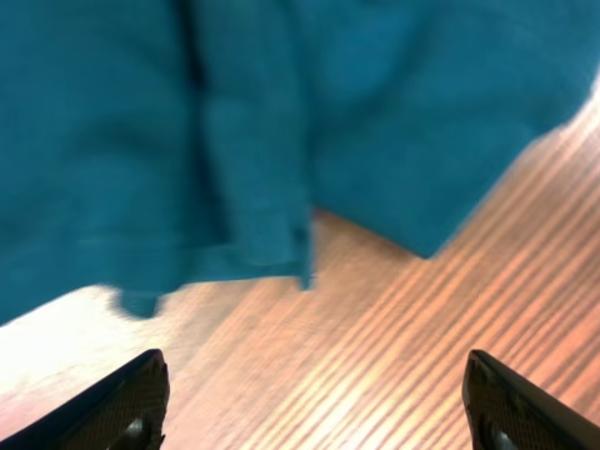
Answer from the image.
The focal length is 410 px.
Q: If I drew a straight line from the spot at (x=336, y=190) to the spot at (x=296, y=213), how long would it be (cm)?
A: My estimate is 2 cm.
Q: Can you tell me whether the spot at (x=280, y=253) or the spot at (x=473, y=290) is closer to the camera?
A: The spot at (x=280, y=253), by the look of it.
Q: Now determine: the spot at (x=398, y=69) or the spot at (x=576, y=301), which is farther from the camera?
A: The spot at (x=576, y=301).
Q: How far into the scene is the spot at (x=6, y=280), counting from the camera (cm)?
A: 16 cm, roughly.
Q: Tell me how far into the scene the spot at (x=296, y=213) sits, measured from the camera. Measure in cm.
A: It's roughly 17 cm from the lens.
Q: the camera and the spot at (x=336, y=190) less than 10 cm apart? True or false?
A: False
